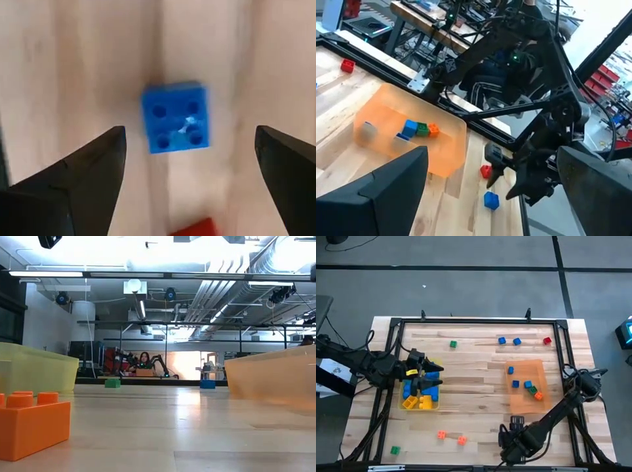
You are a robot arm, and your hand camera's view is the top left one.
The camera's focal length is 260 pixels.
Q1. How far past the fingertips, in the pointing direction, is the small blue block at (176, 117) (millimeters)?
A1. About 20 millimeters.

